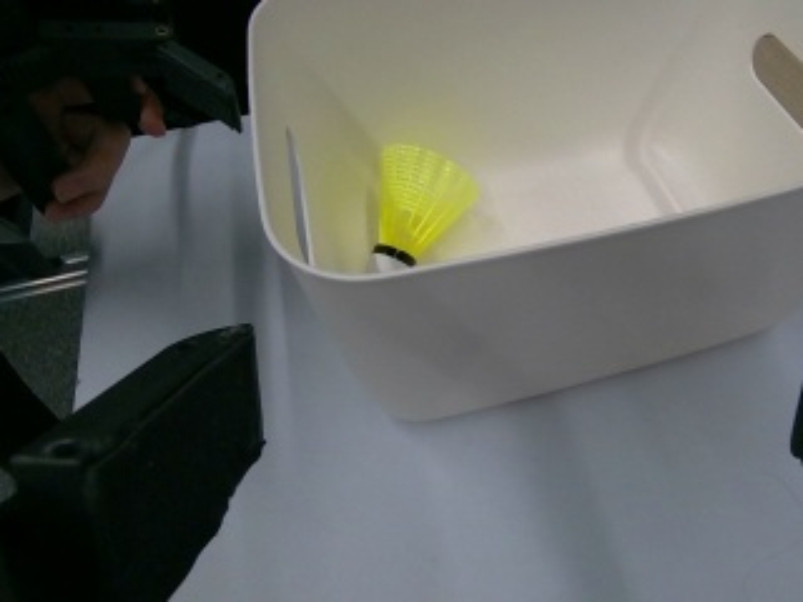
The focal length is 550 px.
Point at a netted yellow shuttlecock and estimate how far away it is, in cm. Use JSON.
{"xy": [422, 199], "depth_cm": 31.5}
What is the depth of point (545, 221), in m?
0.358
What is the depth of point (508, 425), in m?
0.289
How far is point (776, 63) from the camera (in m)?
0.420
